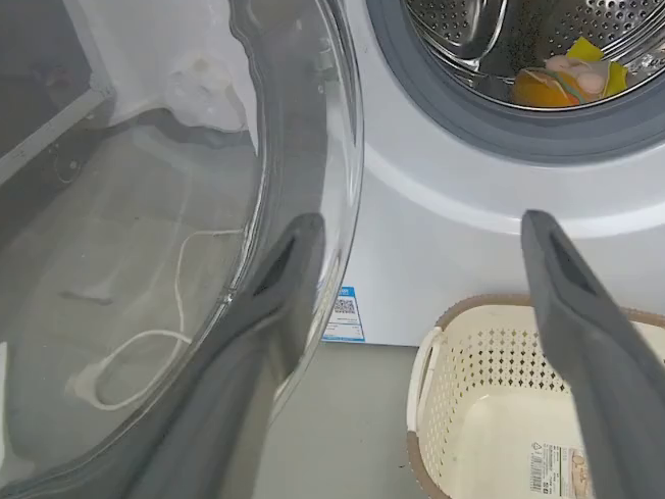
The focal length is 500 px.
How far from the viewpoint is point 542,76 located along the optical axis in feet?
1.97

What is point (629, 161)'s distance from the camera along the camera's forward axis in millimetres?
423

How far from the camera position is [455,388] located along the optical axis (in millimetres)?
600

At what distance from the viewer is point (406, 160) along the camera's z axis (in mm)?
492

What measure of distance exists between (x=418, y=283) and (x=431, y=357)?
92mm

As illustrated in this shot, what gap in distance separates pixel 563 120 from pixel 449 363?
295mm

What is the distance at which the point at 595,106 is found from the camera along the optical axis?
44.9 centimetres

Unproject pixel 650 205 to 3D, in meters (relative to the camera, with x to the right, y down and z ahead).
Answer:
(0.310, -0.040, 0.443)

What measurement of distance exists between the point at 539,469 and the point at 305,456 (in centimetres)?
27.1

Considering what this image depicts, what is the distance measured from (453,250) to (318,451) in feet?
0.97

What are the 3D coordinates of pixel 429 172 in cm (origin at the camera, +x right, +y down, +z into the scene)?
(9.7, -7.6, 49.4)

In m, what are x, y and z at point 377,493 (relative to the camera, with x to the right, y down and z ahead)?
(0.052, 0.271, 0.582)

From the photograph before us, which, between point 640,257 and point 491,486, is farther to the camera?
point 491,486

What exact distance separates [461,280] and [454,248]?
0.05 metres

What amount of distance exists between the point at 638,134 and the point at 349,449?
47.9 centimetres

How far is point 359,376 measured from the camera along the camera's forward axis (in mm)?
696

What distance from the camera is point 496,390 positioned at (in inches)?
24.28

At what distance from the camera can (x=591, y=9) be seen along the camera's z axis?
0.65 m

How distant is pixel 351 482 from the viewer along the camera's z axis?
1.960 ft
